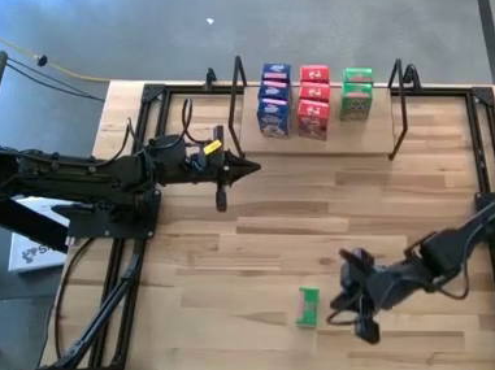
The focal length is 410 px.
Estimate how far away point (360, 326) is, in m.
0.709
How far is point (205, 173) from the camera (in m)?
0.838
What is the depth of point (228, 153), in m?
0.890
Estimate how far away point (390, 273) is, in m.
0.658
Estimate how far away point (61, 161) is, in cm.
74.9
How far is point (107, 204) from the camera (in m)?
0.888
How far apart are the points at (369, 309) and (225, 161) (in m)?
0.417
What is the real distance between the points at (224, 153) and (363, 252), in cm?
35.8
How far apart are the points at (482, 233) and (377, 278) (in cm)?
18.6
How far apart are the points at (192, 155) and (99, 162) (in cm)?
17.5
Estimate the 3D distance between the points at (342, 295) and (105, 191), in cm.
54.3
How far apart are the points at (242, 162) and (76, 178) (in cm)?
31.6
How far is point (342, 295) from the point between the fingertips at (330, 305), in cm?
4.1
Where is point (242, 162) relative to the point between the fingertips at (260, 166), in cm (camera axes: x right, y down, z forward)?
-3.7, -0.9, -1.7
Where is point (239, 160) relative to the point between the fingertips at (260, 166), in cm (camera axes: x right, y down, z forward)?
-4.3, -1.4, -1.7
